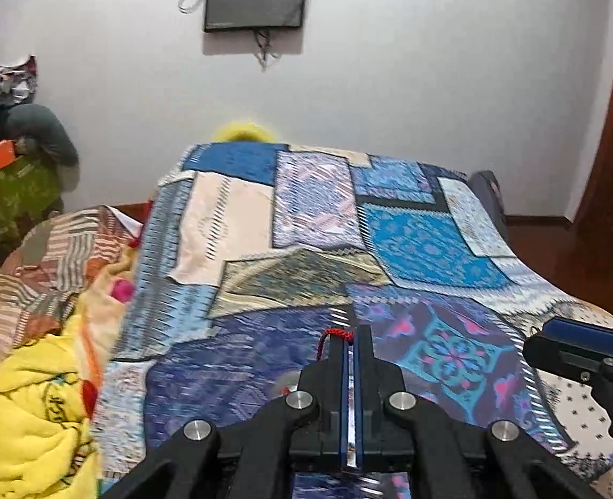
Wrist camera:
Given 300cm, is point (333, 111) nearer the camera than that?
Yes.
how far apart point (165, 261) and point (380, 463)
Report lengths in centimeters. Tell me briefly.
Roughly 48.9cm.
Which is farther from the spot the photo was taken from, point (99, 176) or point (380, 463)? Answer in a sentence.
Point (99, 176) is deeper.
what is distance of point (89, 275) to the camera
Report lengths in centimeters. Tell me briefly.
Around 71.0cm.
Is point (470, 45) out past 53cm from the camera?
Yes.
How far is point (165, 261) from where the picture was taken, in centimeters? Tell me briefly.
Depth: 48.9cm.
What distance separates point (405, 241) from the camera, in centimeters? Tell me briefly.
Close to 61.3cm.
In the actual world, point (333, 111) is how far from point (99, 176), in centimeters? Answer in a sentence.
That's roughly 117.6cm.
